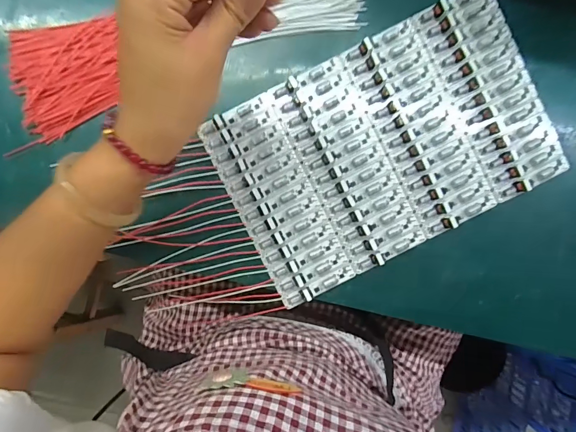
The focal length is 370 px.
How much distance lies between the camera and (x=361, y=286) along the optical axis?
0.361 meters

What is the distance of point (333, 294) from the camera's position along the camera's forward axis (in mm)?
357

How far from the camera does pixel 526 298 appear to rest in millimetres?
383

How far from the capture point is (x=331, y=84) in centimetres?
35.8

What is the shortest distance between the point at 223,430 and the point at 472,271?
288 mm

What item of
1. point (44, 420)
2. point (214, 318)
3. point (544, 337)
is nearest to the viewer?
point (44, 420)

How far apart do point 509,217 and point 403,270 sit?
11.2 cm

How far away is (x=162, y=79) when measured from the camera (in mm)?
197

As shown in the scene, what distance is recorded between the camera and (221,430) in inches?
7.87

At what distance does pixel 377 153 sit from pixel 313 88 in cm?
8.5

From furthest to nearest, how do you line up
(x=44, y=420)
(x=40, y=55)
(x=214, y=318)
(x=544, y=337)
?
(x=214, y=318) > (x=544, y=337) > (x=40, y=55) > (x=44, y=420)

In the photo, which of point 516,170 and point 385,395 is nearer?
point 516,170

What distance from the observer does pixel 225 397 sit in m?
0.232

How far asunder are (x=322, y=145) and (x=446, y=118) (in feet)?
0.401

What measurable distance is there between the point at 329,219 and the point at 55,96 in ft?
0.907

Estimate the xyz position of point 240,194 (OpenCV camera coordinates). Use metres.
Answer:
(-0.046, -0.019, 0.346)

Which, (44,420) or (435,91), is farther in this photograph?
(435,91)

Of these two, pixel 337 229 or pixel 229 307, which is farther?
pixel 229 307

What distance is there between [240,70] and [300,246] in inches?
6.86

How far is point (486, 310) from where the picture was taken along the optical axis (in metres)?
0.382

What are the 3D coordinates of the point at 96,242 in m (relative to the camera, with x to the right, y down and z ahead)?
(-0.141, 0.020, 0.258)

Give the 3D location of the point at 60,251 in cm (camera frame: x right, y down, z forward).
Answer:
(-15.4, 2.4, 23.7)

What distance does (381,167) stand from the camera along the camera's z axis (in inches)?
14.21
